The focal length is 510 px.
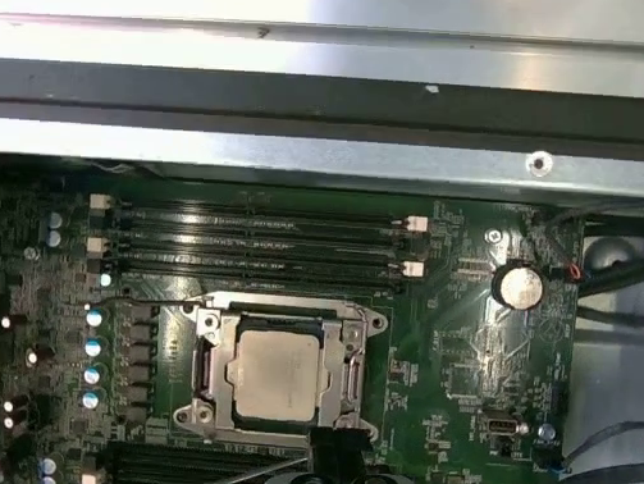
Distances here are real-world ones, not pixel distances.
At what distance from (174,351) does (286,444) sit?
7.3cm

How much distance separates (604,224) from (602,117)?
19.2 centimetres

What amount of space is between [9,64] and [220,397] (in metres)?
0.185

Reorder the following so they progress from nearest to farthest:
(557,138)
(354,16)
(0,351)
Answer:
(557,138) → (0,351) → (354,16)

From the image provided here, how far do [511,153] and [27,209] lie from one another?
0.241m

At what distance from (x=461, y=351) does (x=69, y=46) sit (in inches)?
10.46

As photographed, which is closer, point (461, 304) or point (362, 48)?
point (461, 304)

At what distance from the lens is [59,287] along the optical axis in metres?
0.253

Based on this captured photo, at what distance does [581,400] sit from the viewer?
0.877 feet

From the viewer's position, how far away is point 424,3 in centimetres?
27.5

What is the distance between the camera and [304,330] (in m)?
0.247

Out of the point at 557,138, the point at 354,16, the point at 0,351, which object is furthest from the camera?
the point at 354,16

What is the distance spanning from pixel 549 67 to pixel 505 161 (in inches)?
8.22

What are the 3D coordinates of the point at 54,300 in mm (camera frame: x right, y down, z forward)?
(-137, 30, 253)

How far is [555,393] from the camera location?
25.1 centimetres

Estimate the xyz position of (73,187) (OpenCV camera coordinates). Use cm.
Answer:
(-12.6, -2.8, 25.2)

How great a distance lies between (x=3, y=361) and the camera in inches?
9.83

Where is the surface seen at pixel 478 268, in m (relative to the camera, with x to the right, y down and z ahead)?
(0.077, 0.013, 0.252)

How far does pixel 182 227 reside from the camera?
251 mm

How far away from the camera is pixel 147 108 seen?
10.0 centimetres

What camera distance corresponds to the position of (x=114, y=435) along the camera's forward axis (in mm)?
255

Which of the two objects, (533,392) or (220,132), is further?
(533,392)

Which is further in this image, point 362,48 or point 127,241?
point 362,48
